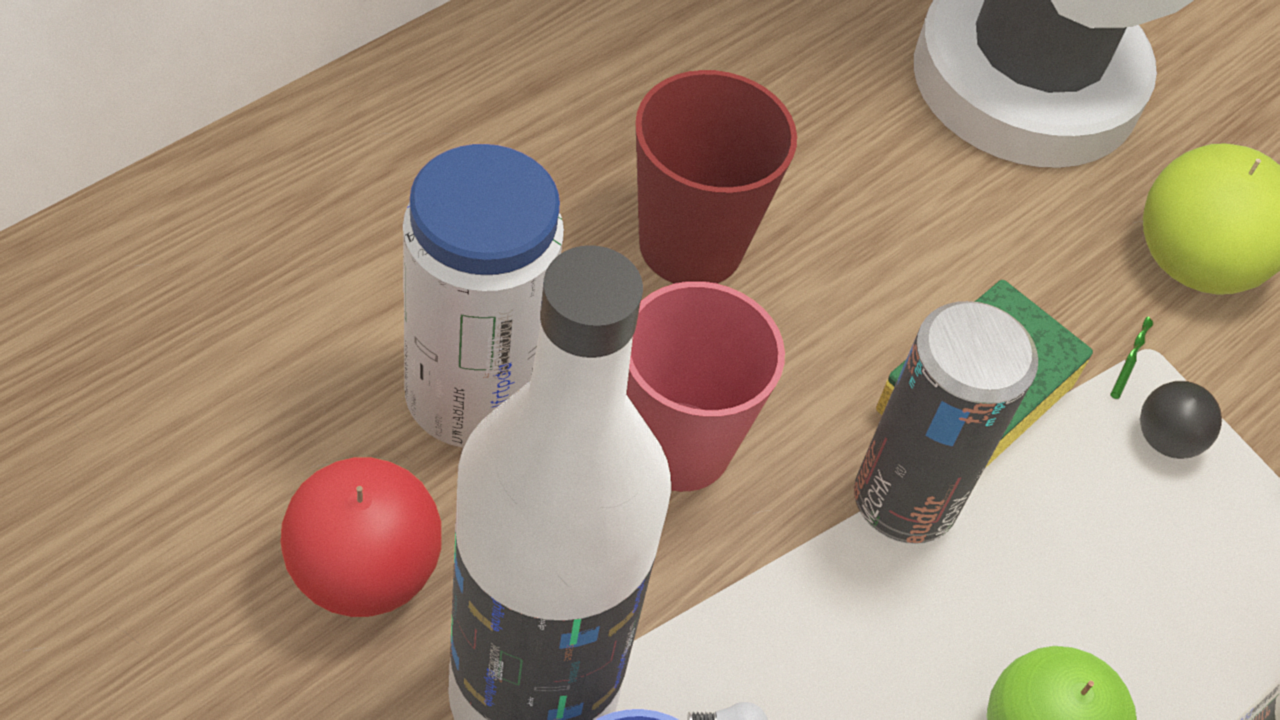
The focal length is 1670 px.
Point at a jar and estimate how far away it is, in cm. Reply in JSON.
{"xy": [474, 283], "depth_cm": 70.1}
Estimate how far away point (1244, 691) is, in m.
0.78
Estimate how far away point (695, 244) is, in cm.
84.5
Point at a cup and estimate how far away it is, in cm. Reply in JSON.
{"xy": [707, 150], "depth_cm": 88.2}
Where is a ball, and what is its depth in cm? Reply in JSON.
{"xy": [1180, 419], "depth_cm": 82.6}
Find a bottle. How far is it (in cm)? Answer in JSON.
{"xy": [558, 513], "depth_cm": 55.8}
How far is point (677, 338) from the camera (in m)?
0.80
